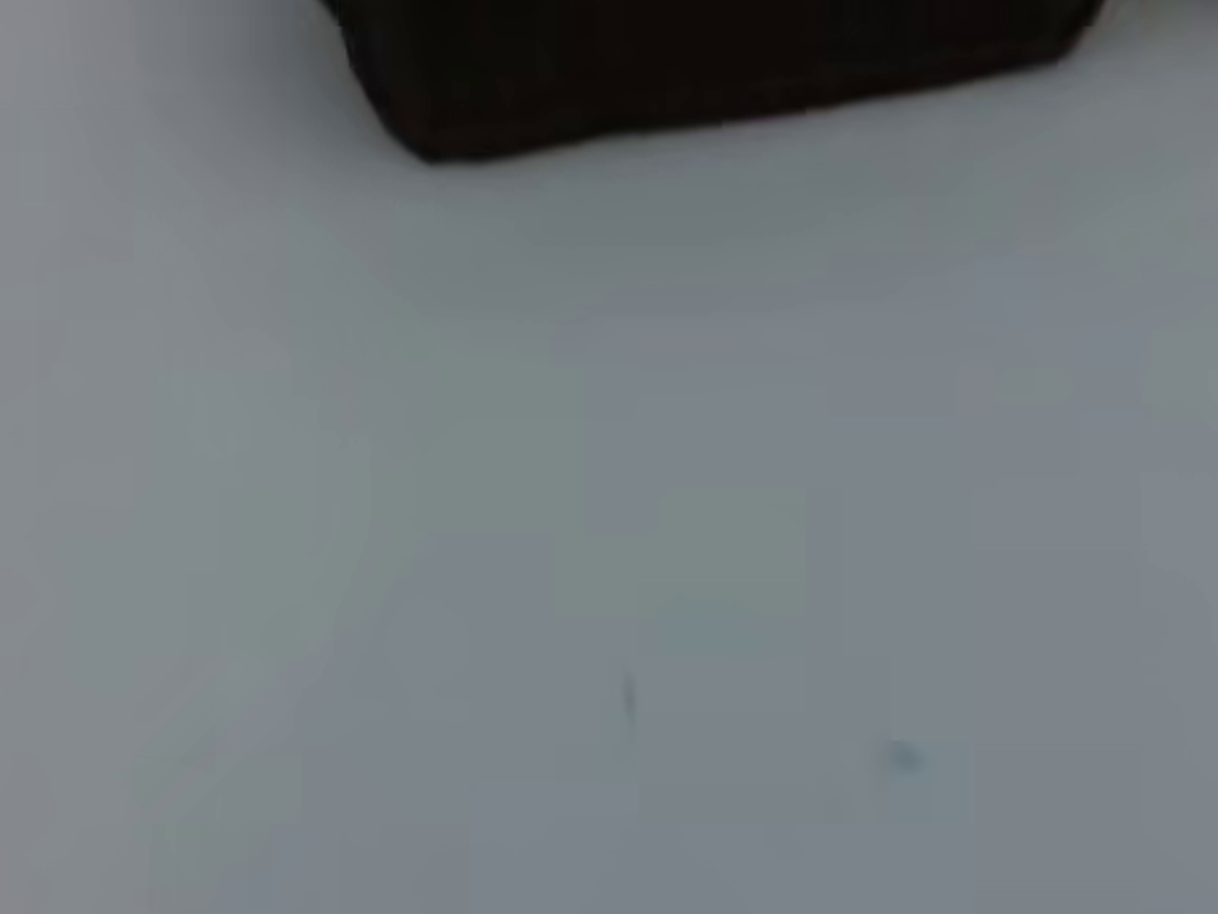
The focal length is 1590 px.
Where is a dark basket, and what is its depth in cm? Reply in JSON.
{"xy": [691, 48], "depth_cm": 48.4}
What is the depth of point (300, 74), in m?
0.535
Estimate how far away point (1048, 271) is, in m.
0.498
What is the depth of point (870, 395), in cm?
47.2
